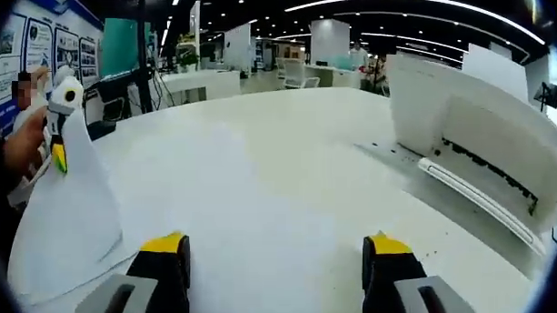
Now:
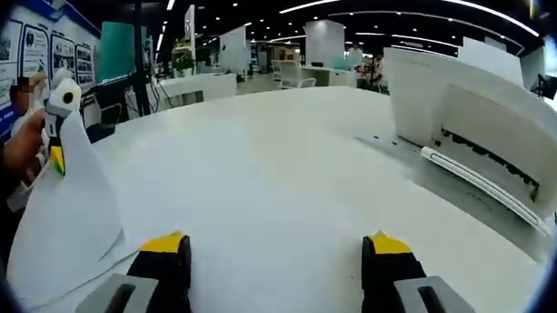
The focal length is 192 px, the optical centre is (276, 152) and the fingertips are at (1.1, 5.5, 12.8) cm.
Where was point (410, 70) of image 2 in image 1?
[414, 79]
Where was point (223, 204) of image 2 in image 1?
[219, 210]
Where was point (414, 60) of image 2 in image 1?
[419, 69]
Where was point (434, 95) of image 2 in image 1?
[436, 106]
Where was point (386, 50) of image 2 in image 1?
[391, 57]
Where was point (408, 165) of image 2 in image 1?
[406, 175]
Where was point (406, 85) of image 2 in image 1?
[409, 94]
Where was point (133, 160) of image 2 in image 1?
[133, 159]
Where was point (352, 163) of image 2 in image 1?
[349, 172]
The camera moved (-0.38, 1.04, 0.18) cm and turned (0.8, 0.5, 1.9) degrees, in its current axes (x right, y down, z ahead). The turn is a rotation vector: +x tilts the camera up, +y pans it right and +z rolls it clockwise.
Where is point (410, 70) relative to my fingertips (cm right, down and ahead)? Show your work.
Match in image 1: (414, 79)
Lens distortion: too large to triangulate
Depth ≈ 19.3 cm
Right of the camera ≈ 18.0 cm
Down from the camera ≈ -11.0 cm
From the fingertips = (right, down, depth) - fingertips = (18.0, -11.0, 19.3) - (1.1, 5.5, 12.8) = (16.9, -16.5, 6.5) cm
Is that point where the fingertips would close? no
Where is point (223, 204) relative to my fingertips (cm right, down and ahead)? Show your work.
Match in image 1: (219, 210)
Lens distortion: too large to triangulate
Depth ≈ 15.7 cm
Right of the camera ≈ -4.6 cm
Down from the camera ≈ 4.5 cm
From the fingertips = (right, down, depth) - fingertips = (-4.6, 4.5, 15.7) - (1.1, 5.5, 12.8) = (-5.7, -1.0, 2.9) cm
Is that point where the fingertips would close? no
